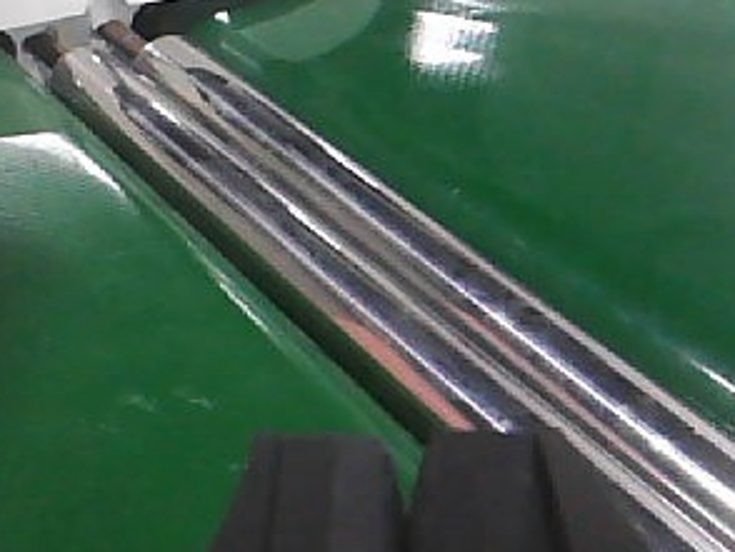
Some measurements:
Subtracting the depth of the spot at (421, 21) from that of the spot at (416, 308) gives -8 inches.
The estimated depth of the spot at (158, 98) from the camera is 20 inches.
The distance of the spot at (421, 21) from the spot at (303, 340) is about 11 inches.
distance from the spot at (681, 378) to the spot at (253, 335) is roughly 5 inches
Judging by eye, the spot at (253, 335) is 15 inches from the camera.
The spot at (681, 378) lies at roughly 15 inches from the camera.
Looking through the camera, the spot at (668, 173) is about 19 inches away.
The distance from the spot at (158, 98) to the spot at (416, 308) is 7 inches.
